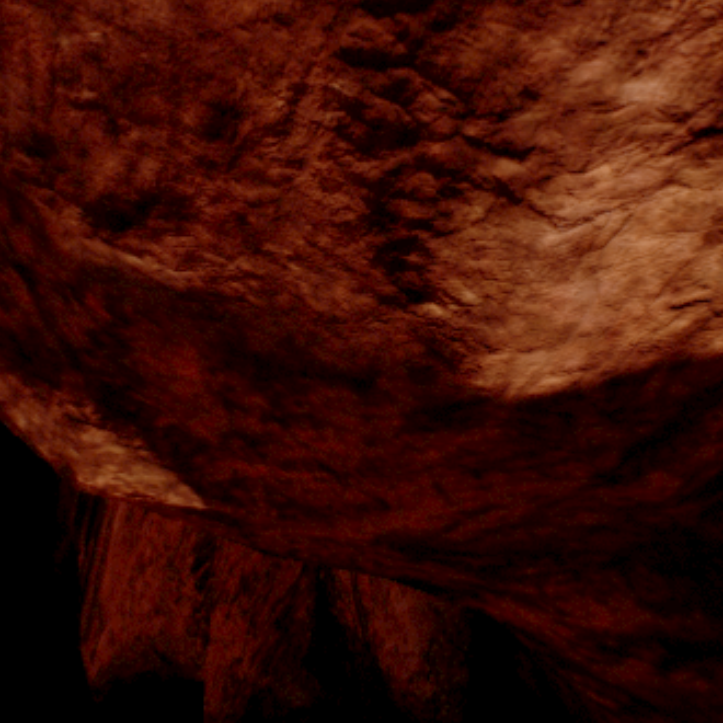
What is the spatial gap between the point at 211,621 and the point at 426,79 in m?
8.76

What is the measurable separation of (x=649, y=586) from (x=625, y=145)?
1.77 m

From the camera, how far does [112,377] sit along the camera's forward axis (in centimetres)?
228

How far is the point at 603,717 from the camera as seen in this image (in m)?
3.87

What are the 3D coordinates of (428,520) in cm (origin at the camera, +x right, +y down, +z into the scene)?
(21, 50, 231)

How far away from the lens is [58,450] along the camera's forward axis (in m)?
2.74

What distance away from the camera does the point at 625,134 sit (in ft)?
3.62

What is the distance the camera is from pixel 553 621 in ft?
9.51

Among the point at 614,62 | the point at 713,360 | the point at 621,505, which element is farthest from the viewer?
the point at 621,505

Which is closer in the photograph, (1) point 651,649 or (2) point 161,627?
(1) point 651,649

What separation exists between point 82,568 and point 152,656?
6.47 feet

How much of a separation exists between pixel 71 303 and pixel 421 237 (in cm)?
114

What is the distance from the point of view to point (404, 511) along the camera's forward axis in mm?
2308

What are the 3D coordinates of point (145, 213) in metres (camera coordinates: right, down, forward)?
(-0.47, -0.32, 1.48)

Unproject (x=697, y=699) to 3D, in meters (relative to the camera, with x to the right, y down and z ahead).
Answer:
(1.19, 1.19, 2.66)

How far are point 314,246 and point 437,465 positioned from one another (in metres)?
0.83

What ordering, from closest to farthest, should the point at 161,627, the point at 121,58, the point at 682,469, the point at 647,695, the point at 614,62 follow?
1. the point at 614,62
2. the point at 121,58
3. the point at 682,469
4. the point at 647,695
5. the point at 161,627

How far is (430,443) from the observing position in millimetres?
1827

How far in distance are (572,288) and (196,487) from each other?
6.11 ft

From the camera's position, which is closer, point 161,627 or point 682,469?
point 682,469

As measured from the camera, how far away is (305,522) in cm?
285

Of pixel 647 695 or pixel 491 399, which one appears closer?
pixel 491 399

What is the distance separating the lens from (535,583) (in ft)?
8.62
